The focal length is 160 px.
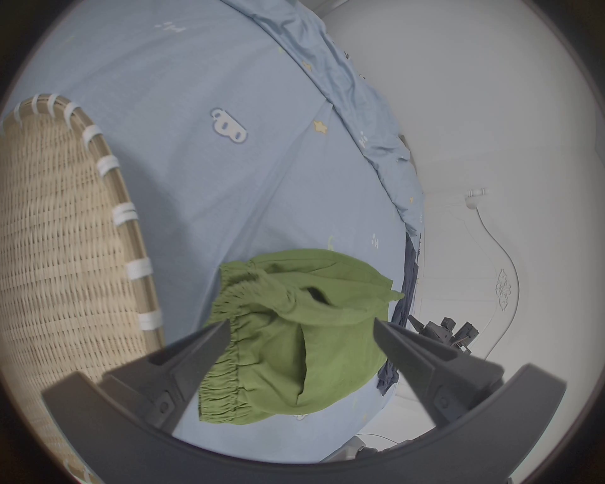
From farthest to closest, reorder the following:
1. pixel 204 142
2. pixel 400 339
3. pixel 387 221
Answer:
pixel 387 221
pixel 204 142
pixel 400 339

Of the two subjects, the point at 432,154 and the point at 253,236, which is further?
the point at 432,154

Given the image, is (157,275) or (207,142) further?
(207,142)

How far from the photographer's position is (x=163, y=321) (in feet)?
0.34

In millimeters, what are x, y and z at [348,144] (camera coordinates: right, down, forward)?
(116, -240, 357)

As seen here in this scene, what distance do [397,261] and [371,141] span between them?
42.8 centimetres

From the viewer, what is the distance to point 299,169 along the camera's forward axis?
23.1 centimetres

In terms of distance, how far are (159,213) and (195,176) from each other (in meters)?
0.05

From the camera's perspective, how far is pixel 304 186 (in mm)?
237

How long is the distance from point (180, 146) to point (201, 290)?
0.457 ft

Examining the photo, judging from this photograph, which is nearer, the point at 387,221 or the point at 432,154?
the point at 387,221

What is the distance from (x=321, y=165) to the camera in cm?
27.0

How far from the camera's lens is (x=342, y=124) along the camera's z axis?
35.1cm

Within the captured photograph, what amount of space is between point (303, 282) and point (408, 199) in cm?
62.3

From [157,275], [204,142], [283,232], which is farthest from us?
[283,232]

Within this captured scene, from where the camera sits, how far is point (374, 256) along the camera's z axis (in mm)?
405

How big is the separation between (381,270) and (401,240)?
0.879 feet

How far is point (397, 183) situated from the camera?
51.5 centimetres

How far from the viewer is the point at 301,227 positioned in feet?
0.75

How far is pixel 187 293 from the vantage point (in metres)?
0.12

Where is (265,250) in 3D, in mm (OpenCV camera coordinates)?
(-41, 9, 186)

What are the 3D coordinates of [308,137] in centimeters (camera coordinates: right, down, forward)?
(1.2, -18.1, 25.2)

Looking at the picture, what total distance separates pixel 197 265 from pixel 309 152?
9.18 inches
